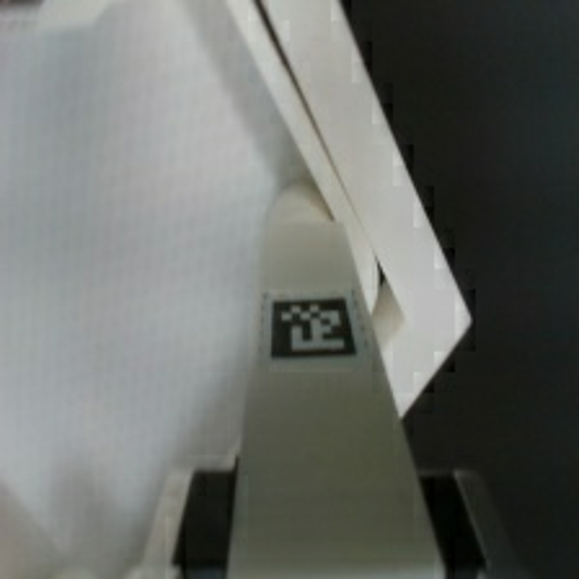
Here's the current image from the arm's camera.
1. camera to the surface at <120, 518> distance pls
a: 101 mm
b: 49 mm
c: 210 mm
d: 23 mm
c
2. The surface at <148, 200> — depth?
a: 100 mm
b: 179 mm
b
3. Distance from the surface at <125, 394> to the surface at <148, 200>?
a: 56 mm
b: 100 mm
a
